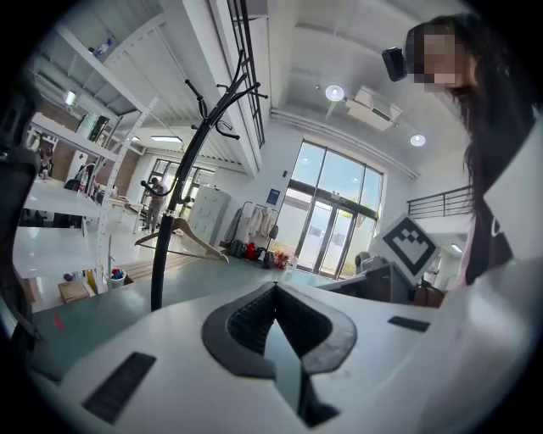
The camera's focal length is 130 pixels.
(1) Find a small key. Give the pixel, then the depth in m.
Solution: no small key in view
